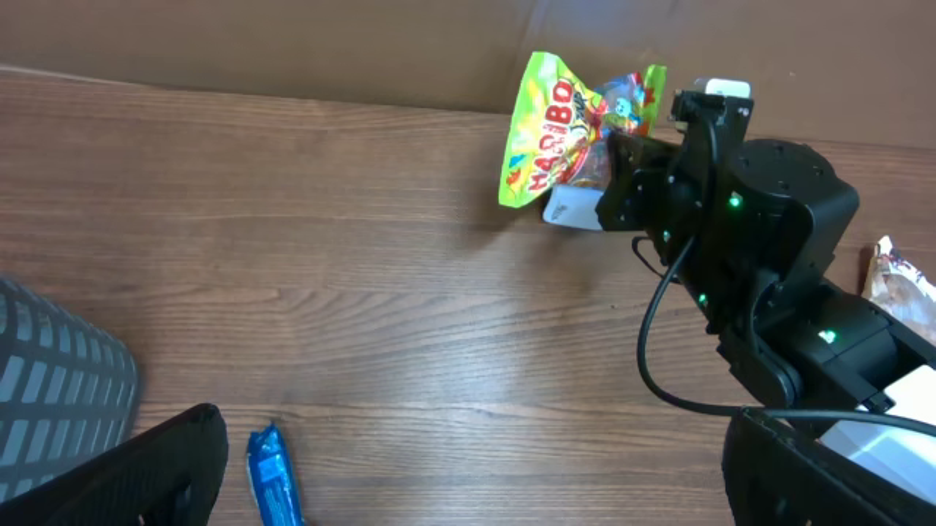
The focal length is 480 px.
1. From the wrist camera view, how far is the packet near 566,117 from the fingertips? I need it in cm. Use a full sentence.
The packet near 566,117 is located 40.9 cm from the end effector's fingertips.
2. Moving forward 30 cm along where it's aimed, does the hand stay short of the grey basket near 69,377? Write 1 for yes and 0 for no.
0
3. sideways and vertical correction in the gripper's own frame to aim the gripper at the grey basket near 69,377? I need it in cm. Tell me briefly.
It's 28.5 cm left and 14.7 cm down.
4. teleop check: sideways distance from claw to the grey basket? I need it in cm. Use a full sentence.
For the fingers to line up with the grey basket, the hand should shift 28.5 cm left.
